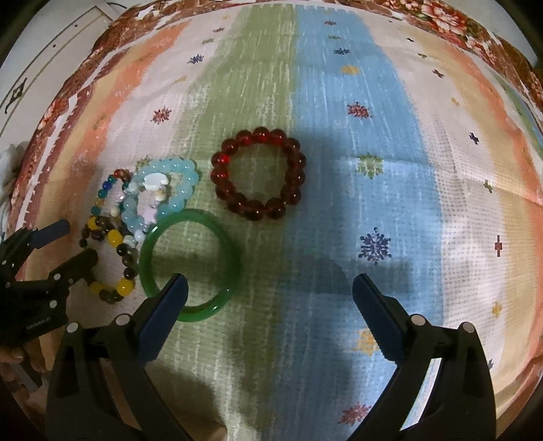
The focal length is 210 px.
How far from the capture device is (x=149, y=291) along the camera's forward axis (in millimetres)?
122

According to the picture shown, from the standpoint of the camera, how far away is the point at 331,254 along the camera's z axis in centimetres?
12.3

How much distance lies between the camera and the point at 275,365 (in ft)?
0.35

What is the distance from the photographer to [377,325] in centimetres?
7.7

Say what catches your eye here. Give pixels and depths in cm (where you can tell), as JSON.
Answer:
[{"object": "multicolour bead bracelet", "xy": [101, 193]}, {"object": "light blue bracelet", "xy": [176, 167]}, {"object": "dark red bead bracelet", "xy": [291, 145]}, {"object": "yellow-and-brown bead bracelet", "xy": [113, 237]}, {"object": "green bangle", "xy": [149, 251]}, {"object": "striped cloth", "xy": [339, 101], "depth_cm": 15.7}]

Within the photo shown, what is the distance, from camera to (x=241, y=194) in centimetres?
13.5

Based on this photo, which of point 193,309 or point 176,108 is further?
point 176,108

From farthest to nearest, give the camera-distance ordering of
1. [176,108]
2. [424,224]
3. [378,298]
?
1. [176,108]
2. [424,224]
3. [378,298]

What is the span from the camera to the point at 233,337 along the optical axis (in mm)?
114

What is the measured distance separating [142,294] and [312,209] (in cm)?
13.8

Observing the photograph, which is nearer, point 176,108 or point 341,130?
point 341,130

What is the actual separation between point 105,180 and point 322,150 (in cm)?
21.1

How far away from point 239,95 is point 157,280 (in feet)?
0.57

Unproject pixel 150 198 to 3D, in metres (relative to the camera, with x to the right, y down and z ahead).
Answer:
(-0.095, -0.017, 0.143)

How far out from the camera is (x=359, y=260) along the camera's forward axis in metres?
0.12

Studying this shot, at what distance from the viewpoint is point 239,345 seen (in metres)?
0.11

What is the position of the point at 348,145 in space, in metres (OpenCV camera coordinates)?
(0.058, -0.056, 0.143)

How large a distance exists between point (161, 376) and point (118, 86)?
39.6cm
